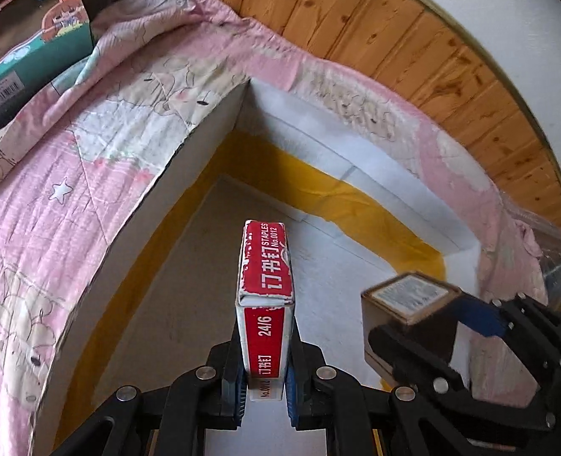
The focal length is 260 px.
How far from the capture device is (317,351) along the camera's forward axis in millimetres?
90

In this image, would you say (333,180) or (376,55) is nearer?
(333,180)

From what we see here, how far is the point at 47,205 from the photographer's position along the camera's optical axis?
6.86 inches

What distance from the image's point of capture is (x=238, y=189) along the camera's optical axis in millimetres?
239

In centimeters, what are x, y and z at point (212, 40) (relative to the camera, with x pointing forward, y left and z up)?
(34.2, 10.5, 31.9)

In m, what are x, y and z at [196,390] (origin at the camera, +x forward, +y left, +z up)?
(0.063, 0.025, -0.048)

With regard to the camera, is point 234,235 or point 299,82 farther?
point 299,82

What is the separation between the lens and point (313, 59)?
405 millimetres

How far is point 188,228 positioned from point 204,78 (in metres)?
0.221

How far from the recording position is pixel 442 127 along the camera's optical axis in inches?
18.14

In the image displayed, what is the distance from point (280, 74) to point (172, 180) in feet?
1.058

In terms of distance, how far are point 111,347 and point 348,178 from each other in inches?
7.95

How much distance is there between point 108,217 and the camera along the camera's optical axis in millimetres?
195

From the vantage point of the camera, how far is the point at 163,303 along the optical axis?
0.611 ft

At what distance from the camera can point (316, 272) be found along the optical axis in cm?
24.6

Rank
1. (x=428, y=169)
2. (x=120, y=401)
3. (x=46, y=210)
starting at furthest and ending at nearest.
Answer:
(x=428, y=169) → (x=46, y=210) → (x=120, y=401)

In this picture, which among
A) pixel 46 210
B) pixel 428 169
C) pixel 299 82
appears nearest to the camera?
pixel 46 210

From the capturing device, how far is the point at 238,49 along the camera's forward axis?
13.74 inches

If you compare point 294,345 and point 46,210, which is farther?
point 46,210

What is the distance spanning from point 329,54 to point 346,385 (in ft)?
1.696

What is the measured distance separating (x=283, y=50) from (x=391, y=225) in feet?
1.235

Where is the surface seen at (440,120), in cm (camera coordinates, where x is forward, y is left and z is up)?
(44.7, -34.4, 23.8)

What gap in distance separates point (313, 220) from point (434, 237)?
11.7 cm
